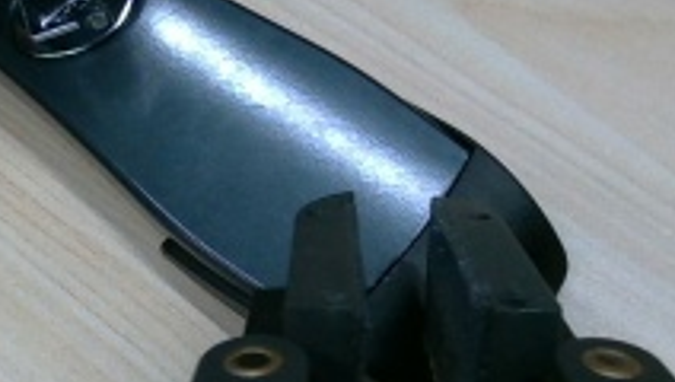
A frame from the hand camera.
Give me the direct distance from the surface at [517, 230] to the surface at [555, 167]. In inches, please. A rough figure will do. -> 1
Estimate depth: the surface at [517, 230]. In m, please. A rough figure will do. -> 0.12
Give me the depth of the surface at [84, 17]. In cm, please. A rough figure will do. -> 14
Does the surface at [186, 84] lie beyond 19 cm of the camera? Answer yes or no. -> no
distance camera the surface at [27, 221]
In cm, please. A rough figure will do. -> 14
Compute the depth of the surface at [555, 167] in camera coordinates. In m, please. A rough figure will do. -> 0.14
